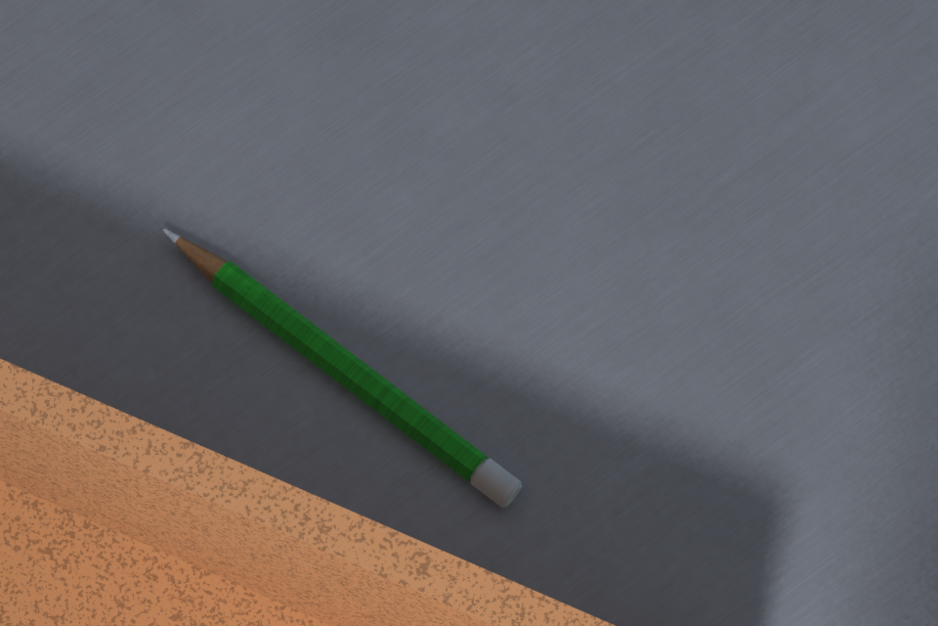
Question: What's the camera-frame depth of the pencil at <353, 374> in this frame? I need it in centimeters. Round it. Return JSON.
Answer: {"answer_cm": 116}

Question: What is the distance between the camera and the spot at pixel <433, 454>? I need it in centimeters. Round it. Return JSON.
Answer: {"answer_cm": 116}

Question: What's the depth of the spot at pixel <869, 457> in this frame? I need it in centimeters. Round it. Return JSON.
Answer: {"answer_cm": 116}

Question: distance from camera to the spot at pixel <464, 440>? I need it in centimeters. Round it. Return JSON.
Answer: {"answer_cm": 116}

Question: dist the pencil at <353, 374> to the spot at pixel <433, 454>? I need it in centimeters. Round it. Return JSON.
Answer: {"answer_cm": 4}

